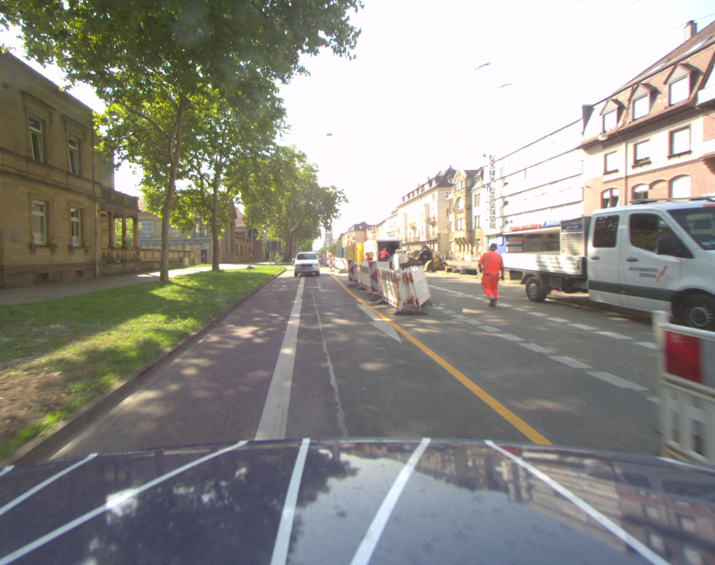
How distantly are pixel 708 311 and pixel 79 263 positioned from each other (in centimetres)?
2276

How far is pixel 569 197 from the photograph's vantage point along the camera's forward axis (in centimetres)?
4103

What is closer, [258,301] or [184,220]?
[258,301]

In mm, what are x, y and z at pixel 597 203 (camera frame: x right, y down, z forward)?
(22509, -7704, 37645)

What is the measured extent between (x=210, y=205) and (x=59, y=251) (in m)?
12.0

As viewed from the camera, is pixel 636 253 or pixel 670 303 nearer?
pixel 670 303

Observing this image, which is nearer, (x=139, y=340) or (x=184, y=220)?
(x=139, y=340)

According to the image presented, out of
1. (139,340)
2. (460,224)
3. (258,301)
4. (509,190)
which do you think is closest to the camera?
(139,340)

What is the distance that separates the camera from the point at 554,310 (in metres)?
10.0

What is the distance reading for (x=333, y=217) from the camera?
6901cm

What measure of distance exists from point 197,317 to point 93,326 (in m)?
2.23

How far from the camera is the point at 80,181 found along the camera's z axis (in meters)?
16.7

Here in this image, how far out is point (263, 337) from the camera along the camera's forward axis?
7386mm

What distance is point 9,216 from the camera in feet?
40.7

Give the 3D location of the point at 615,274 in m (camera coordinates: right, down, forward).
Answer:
(4.90, -0.19, 7.76)

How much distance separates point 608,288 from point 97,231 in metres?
22.8

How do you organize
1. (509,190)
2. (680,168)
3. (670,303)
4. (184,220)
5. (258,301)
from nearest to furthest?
(670,303) < (258,301) < (184,220) < (680,168) < (509,190)

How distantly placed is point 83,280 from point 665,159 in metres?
41.9

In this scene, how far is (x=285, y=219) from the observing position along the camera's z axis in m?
61.3

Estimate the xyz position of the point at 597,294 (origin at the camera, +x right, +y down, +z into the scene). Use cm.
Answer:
(485, 22, 827)

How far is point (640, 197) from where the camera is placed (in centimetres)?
3399

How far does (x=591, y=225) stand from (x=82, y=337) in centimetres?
1076

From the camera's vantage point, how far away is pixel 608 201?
3707 cm
